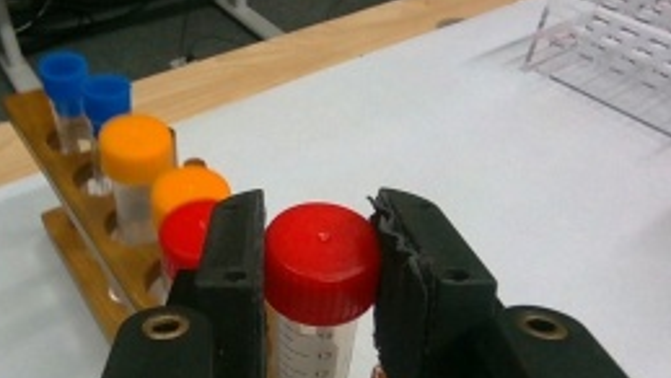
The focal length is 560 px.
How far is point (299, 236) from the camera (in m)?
0.10
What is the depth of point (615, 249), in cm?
31.1
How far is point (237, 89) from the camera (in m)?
0.46
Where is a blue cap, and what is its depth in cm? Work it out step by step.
Position in the image: (63, 66)
Endpoints: (63, 53), (63, 115)
Apparent size = 115 - 53 = 62 px
Actual size ≈ 2.2 cm
Depth = focal length · actual size / apparent size = 560 · 2.2 / 62 = 19.9 cm
